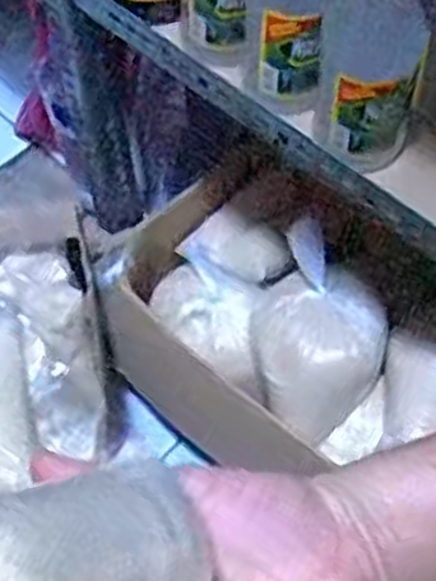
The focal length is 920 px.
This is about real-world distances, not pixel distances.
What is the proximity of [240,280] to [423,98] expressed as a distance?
311mm

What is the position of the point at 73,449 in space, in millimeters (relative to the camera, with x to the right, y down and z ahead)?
(-123, 135, 811)

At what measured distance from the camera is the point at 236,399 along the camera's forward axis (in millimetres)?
807

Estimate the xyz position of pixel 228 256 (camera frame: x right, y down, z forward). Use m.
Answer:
(0.011, -0.032, 0.867)

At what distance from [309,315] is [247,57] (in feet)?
0.764

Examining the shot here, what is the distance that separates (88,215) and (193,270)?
0.275 metres

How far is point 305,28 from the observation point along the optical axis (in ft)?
1.884

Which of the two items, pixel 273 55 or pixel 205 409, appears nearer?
pixel 273 55

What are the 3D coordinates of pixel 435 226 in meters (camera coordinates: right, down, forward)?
(0.137, -0.041, 0.570)

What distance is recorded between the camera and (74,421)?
816 mm

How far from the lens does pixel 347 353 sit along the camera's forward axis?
75.9 centimetres

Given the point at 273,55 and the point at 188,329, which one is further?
the point at 188,329

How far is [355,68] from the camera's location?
585mm

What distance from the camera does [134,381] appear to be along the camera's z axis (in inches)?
34.90

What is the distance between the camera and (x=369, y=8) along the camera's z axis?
0.556 m

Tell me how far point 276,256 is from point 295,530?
1.788 feet

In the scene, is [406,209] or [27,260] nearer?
[406,209]

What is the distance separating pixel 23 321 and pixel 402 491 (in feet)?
1.681

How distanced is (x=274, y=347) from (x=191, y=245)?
14.6cm

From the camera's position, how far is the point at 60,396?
0.812 meters

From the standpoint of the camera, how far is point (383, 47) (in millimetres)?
572
